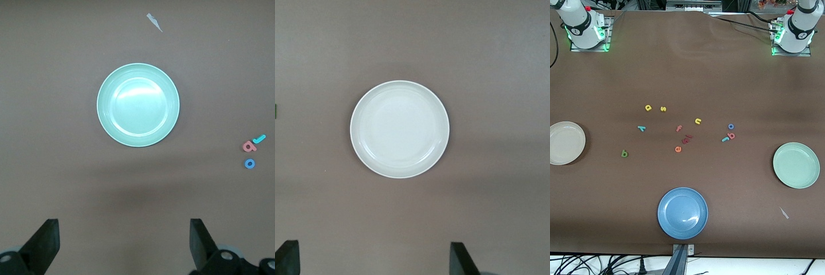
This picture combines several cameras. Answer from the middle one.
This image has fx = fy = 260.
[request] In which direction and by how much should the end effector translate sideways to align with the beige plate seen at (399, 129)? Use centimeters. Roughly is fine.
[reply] right: 3 cm
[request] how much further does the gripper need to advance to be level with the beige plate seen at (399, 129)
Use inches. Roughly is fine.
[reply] 15 in
